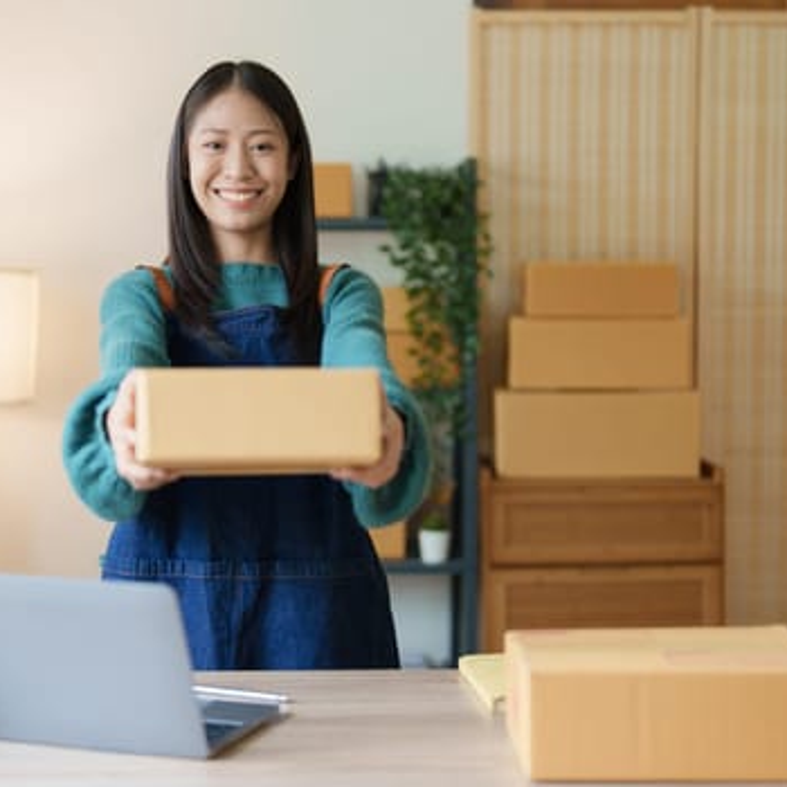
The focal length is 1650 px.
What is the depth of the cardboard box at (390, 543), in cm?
430.9
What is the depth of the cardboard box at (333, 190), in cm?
431.2
